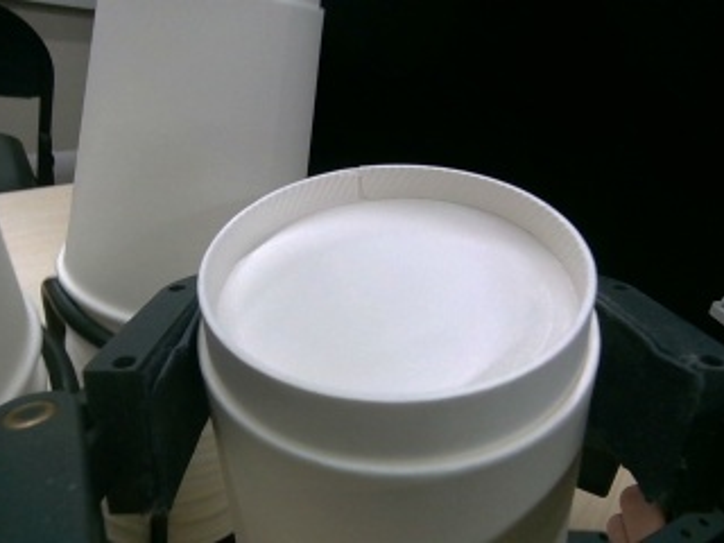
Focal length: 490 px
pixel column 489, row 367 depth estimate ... 2.8 in
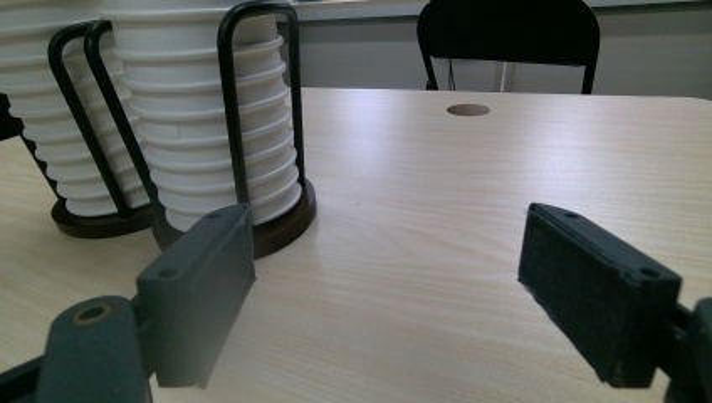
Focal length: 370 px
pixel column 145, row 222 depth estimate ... 9.9 in
